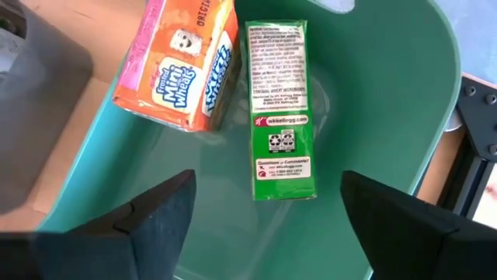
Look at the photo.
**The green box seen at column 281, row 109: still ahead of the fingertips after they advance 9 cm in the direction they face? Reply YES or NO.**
NO.

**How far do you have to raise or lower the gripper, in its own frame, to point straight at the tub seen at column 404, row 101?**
It's 24 mm up.

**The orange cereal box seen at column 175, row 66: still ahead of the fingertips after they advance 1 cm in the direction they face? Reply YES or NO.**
YES.

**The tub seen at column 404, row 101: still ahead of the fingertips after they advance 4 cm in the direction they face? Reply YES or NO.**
YES.

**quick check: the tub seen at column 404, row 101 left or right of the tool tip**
I'm going with right.

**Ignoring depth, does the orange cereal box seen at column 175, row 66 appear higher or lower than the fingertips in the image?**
In the image, the orange cereal box seen at column 175, row 66 appears higher than the fingertips.

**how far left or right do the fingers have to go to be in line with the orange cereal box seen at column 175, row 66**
From here, 44 mm to the left.

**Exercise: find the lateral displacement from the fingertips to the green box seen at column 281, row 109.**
Close to 12 mm to the right.

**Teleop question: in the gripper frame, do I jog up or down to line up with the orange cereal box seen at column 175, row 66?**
Go up.

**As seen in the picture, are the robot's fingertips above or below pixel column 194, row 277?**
In the picture, the robot's fingertips are above pixel column 194, row 277.

